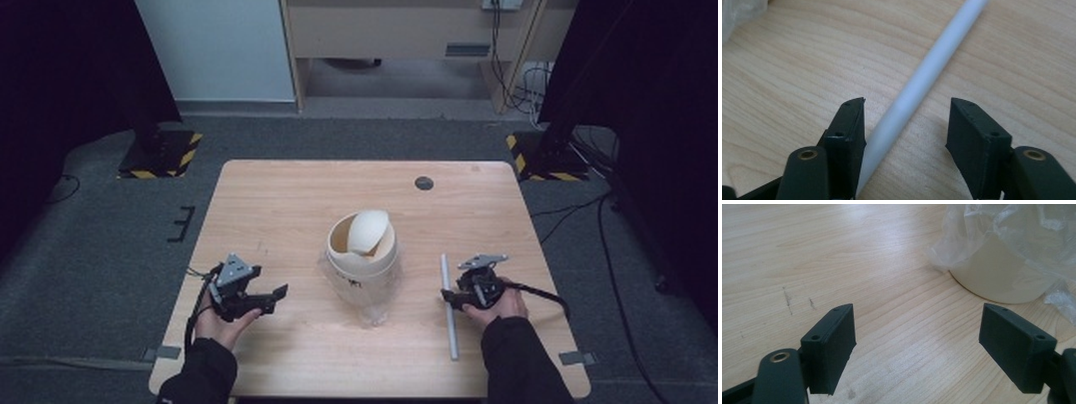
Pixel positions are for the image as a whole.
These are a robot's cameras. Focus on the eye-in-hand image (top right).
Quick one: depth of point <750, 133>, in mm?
around 123 mm
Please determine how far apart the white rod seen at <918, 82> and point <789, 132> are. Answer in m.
around 0.077 m
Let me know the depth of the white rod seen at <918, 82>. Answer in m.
around 0.124 m
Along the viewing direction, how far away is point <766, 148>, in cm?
around 12.0 cm
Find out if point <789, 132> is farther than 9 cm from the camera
yep
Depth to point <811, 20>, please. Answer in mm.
around 147 mm
